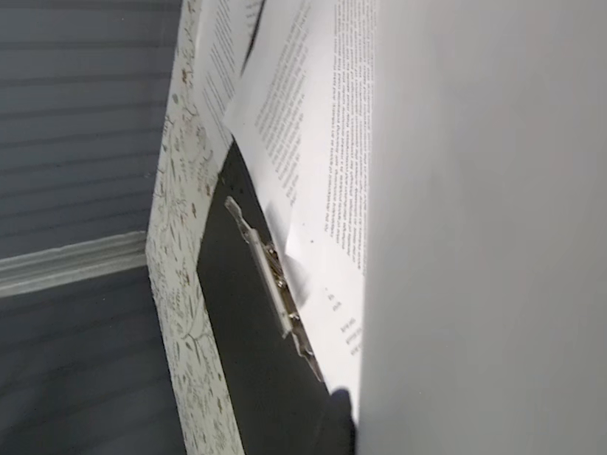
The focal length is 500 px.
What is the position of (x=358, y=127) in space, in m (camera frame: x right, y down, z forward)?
(0.028, -0.049, 0.249)

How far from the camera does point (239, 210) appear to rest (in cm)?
43.7

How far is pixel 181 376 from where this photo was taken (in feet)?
2.690

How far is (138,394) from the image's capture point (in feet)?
3.074

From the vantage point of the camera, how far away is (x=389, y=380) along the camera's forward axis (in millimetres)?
184

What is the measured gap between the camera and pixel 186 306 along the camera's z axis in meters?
0.721

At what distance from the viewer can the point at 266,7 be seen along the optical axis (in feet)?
1.025

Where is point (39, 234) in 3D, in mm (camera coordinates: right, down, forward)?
(-438, 2, 910)

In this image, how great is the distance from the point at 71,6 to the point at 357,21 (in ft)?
1.419

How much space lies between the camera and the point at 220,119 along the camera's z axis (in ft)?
1.520

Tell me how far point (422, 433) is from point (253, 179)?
9.89 inches

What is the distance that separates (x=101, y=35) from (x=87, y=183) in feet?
0.979

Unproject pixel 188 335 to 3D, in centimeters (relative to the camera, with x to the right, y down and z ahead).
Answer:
(-15.2, 13.0, 73.6)

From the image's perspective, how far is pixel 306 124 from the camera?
30.0cm

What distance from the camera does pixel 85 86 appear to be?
2.123 ft

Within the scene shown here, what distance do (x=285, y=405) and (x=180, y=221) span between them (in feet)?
1.070
